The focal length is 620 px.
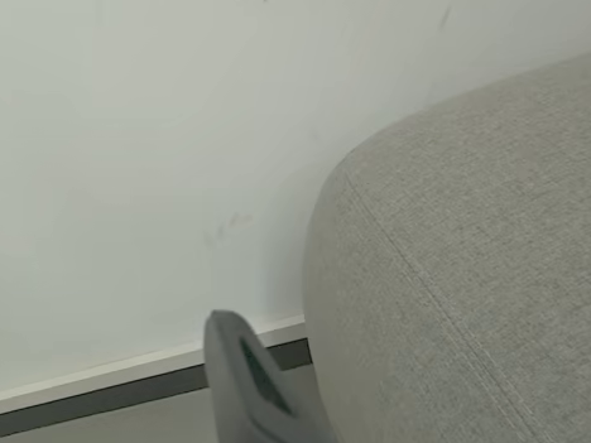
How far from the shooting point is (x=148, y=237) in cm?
61.5

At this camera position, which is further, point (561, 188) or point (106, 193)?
point (106, 193)

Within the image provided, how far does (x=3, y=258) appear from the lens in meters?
0.582

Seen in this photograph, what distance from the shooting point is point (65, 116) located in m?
0.535

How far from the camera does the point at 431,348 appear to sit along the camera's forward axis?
1.063 feet

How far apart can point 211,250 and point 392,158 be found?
258 mm

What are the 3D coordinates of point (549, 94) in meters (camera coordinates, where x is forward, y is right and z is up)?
(0.430, 0.142, 0.073)

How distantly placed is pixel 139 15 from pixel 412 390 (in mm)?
366

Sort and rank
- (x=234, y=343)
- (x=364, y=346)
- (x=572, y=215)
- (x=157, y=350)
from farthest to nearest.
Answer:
(x=157, y=350), (x=364, y=346), (x=572, y=215), (x=234, y=343)

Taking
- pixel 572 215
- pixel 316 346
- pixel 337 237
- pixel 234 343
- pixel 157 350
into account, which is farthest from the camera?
pixel 157 350

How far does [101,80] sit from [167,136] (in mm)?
80

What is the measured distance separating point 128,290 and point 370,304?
34.0cm

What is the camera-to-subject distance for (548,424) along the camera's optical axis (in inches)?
10.31

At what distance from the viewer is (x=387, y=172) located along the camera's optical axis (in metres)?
0.427

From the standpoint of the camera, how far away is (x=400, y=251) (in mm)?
372

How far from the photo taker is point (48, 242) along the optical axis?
1.929 ft

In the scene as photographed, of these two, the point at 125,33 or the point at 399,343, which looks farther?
the point at 125,33

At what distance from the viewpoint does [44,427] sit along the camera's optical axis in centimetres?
70.0

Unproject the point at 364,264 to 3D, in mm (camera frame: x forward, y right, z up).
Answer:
(393, 38, -26)

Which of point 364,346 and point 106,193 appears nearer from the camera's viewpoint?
point 364,346

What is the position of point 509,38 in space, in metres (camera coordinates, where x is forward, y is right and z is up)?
(0.615, 0.172, 0.153)

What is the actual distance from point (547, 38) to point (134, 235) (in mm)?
397

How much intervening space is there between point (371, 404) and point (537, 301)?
0.356 feet
